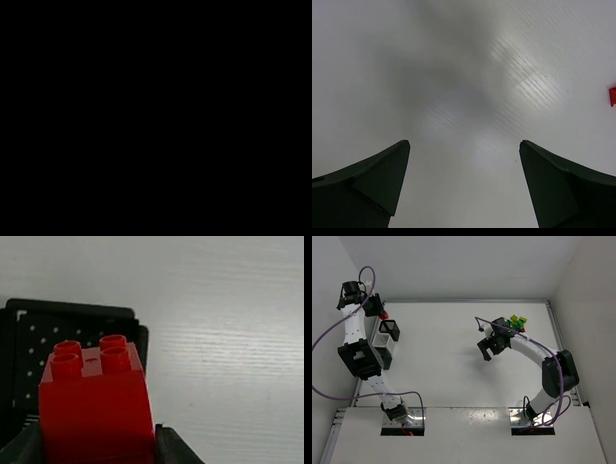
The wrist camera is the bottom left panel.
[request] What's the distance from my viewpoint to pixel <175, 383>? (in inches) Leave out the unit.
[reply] 14.4
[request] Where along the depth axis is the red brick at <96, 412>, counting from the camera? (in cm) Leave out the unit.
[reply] 13.5
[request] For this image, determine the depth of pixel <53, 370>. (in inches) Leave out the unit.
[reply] 5.5
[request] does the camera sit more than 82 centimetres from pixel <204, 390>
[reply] No
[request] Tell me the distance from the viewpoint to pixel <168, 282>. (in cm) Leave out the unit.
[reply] 36.0
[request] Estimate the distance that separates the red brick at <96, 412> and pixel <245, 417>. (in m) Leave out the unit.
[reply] 0.264
